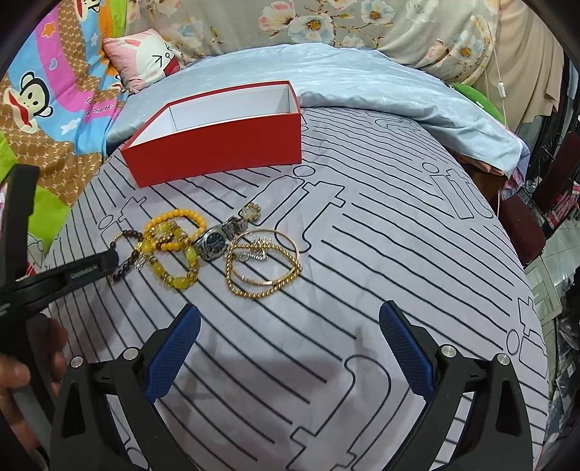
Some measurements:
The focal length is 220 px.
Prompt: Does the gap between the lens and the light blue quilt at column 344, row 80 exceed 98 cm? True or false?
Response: False

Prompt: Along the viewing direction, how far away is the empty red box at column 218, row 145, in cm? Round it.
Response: Around 23 cm

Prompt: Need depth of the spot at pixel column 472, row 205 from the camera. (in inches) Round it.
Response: Around 8 in

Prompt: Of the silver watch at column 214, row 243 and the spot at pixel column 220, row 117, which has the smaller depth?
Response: The silver watch at column 214, row 243

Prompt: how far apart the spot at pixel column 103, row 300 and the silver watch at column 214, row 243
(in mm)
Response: Around 137 mm

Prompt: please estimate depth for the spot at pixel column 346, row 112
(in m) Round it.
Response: Around 0.36 m

